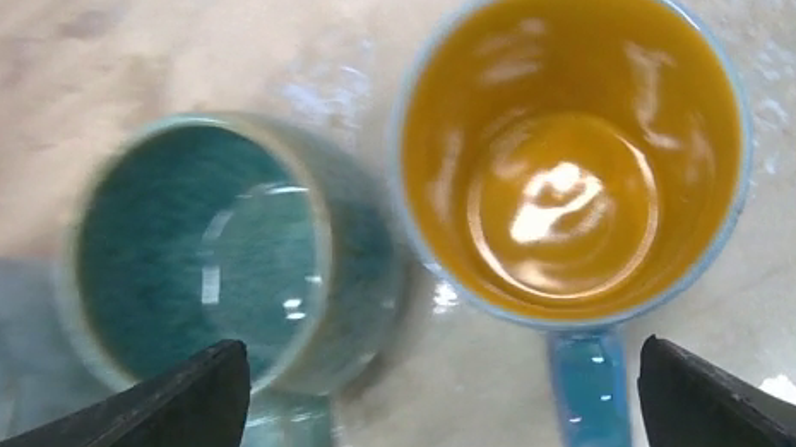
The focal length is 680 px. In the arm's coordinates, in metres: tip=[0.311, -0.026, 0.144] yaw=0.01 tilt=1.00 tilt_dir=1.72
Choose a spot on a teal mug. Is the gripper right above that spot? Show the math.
Teal mug: at (213, 256)
Where the gripper would land: (510, 350)
Offset right in the picture ~ -0.122 m
Offset up in the picture ~ 0.039 m
Picture right, in the arm's axes = (cos(yaw), sin(yaw)) = (cos(0.01), sin(0.01)) = (1.000, 0.010)
Picture up, in the arm's axes = (-sin(yaw), cos(yaw)) = (-0.010, 1.000)
Move = offset right * picture right + offset up * picture up = -0.122 * (1.000, 0.010) + 0.039 * (-0.010, 1.000) = (-0.122, 0.038) m
Goal = tip + move = (0.311, -0.026) + (-0.122, 0.038) = (0.189, 0.012) m
Length of the move = sqrt((-0.122)**2 + 0.038**2) = 0.128 m
Lined up (within 0.02 m)? 0.128 >= 0.02, so no
